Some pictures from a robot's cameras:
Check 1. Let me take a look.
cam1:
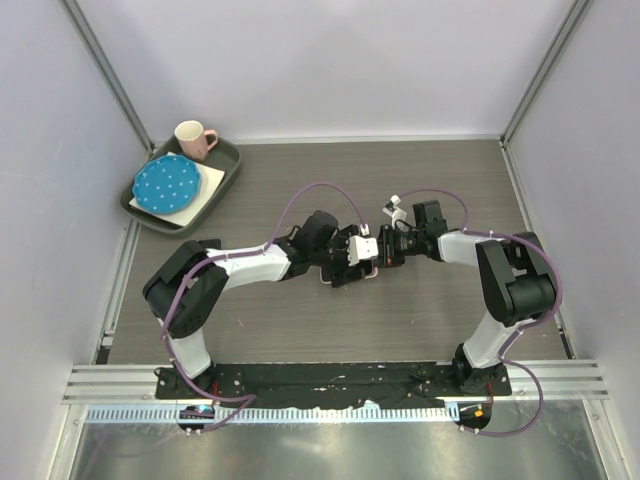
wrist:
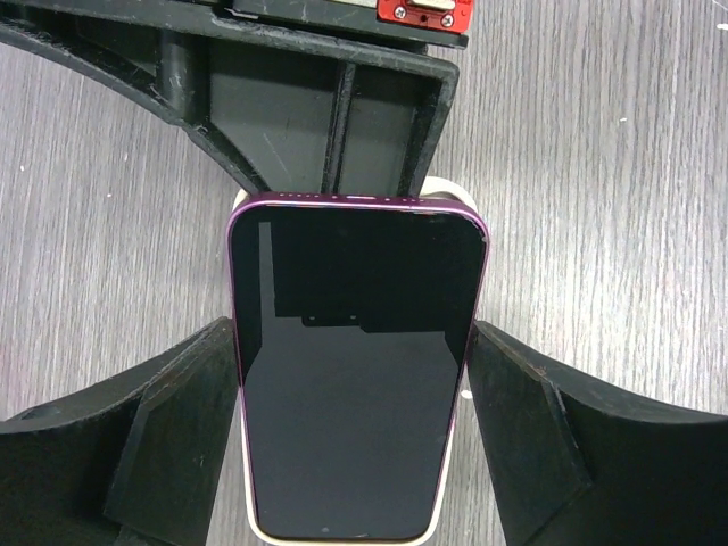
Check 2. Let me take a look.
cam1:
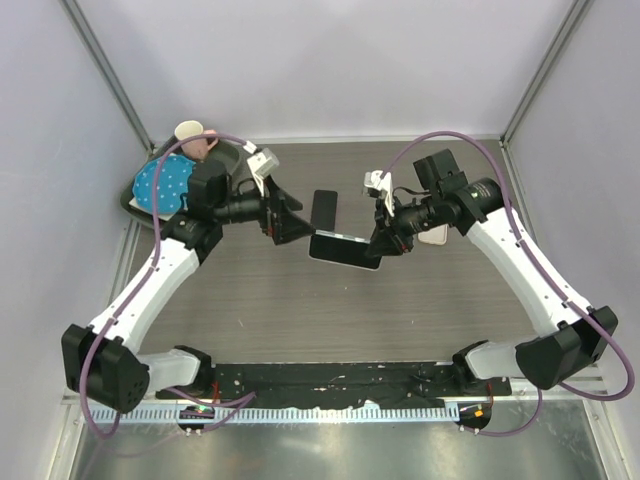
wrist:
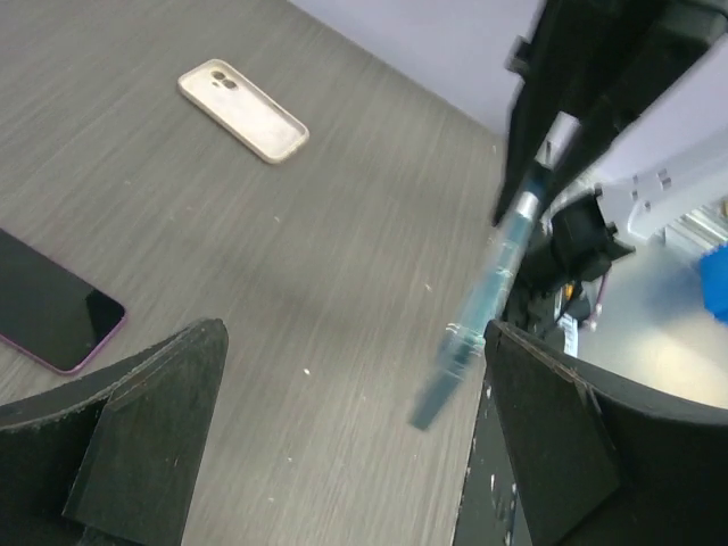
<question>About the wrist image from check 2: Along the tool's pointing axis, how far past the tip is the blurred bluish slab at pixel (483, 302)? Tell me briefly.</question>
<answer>Roughly 0.019 m ahead of the tips.</answer>
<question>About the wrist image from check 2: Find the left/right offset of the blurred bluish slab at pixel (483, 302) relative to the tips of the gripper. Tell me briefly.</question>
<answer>Around 0.049 m to the right.</answer>
